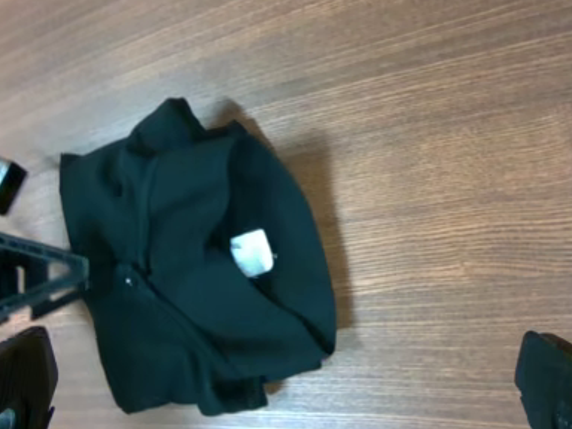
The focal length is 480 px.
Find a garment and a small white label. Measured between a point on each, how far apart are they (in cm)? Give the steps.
Garment: pixel (209, 331), depth ≈ 34.3 cm
Small white label: pixel (252, 253), depth ≈ 35.1 cm
Gap in the image plane ≈ 6.2 cm
Depth gap = 35.1 − 34.3 = 0.8 cm
Straight-line distance = √(gap in the image plane² + depth gap²) = √(6.2² + 0.8²) = 6.3 cm
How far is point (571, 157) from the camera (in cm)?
29.4
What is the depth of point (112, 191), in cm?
37.0
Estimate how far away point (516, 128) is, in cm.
30.7
